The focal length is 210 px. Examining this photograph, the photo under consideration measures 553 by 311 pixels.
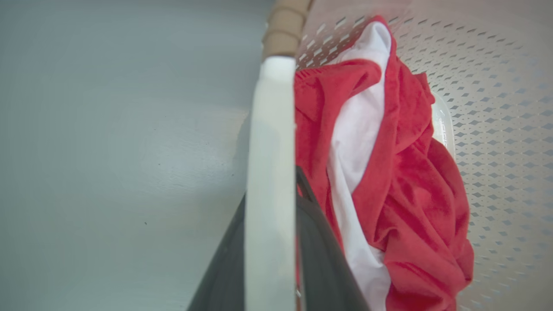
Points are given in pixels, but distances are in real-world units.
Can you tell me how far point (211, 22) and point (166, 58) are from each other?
0.197ft

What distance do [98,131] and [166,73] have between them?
8.6 centimetres

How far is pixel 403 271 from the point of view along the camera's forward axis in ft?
0.42

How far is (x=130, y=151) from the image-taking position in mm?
200

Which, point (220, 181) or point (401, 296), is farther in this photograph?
point (220, 181)

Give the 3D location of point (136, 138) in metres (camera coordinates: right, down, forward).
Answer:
(-0.137, -0.026, 0.202)

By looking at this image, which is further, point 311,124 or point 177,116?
point 177,116

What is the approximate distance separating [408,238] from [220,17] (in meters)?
0.26

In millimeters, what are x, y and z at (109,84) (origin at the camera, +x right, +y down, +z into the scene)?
(-160, -77, 194)

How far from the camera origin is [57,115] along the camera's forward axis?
18.3 centimetres

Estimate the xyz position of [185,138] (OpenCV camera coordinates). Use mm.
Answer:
(-93, -27, 214)

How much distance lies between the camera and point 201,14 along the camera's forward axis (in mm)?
211

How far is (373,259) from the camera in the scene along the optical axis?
129 mm

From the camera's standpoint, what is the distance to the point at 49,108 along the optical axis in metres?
0.18

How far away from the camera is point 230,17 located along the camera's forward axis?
218 mm

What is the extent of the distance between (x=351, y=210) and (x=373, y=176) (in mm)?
27

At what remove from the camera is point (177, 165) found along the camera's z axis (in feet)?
0.69

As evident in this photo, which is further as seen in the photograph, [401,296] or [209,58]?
[209,58]

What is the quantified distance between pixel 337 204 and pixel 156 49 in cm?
22.1

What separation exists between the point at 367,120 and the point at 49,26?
289 mm

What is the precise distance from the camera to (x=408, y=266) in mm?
129
